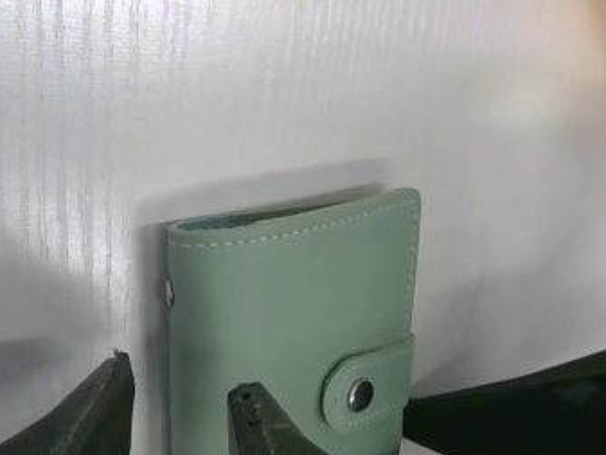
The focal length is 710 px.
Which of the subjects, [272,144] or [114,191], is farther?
[272,144]

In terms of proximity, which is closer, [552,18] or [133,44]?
[133,44]

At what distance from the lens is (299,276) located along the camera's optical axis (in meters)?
0.160

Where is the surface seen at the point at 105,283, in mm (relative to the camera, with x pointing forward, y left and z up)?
(156, 45, -12)

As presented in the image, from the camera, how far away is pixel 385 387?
18.8cm

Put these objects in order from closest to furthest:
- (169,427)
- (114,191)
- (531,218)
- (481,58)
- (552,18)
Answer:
1. (114,191)
2. (169,427)
3. (481,58)
4. (552,18)
5. (531,218)

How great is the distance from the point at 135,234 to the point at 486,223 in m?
0.139

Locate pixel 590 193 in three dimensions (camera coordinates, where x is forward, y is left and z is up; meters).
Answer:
(0.299, -0.113, 0.012)

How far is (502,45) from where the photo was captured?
236 millimetres

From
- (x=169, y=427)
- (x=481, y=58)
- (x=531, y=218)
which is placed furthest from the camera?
(x=531, y=218)

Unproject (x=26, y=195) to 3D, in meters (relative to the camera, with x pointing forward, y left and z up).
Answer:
(0.139, 0.056, 0.007)

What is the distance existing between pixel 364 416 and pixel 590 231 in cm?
16.6

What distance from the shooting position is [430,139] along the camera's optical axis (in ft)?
0.730

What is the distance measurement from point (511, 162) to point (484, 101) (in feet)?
0.095

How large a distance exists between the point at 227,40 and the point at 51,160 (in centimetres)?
5.0

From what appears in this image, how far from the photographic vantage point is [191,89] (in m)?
0.161

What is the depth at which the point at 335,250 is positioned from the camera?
16.6cm

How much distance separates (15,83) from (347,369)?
0.330 ft

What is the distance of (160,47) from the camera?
0.154 metres

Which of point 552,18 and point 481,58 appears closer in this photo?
point 481,58

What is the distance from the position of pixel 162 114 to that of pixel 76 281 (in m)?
0.042

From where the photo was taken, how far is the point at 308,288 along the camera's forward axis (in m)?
0.162

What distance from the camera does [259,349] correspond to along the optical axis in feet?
0.519
